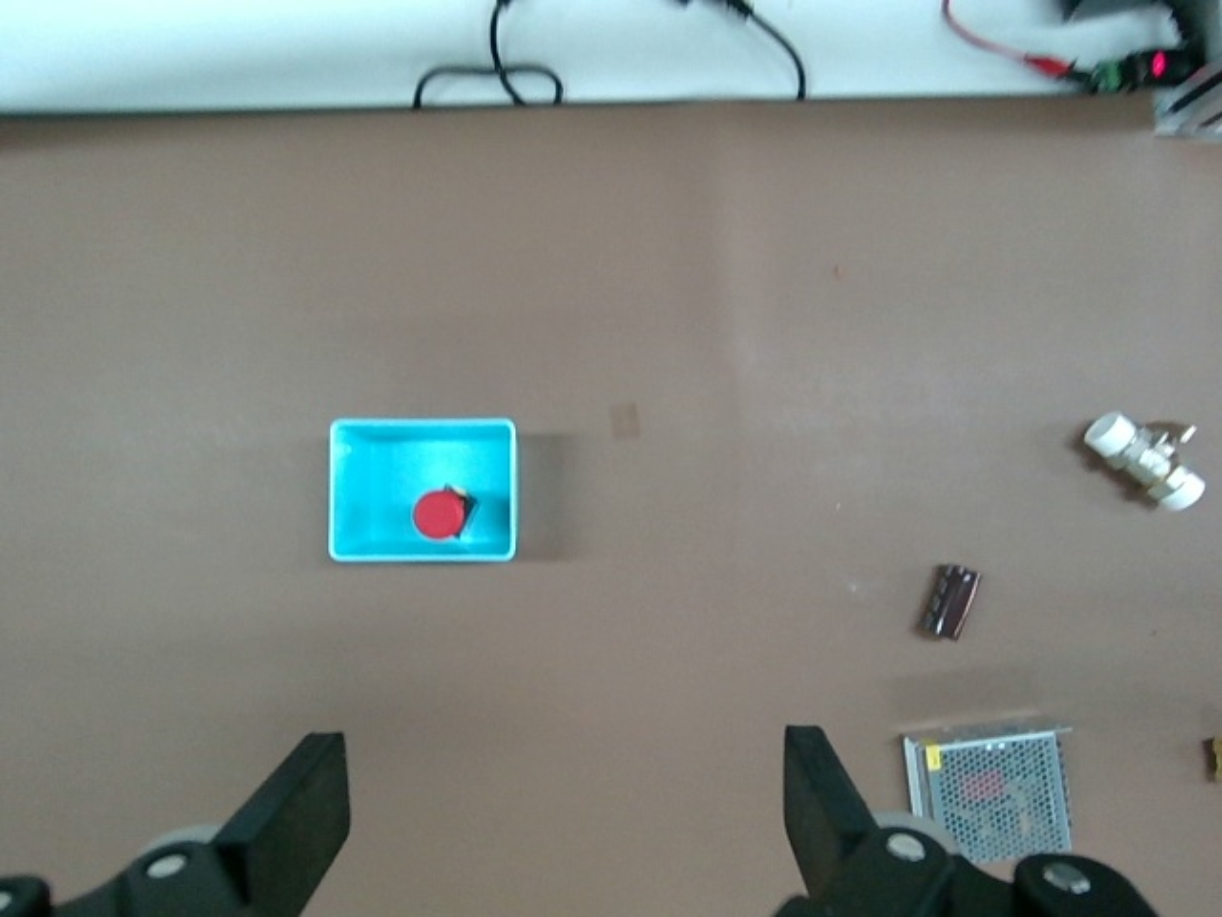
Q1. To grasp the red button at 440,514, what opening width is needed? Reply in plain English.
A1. About 4.0 cm, judging by the image.

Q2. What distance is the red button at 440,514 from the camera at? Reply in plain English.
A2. That's 55.7 cm.

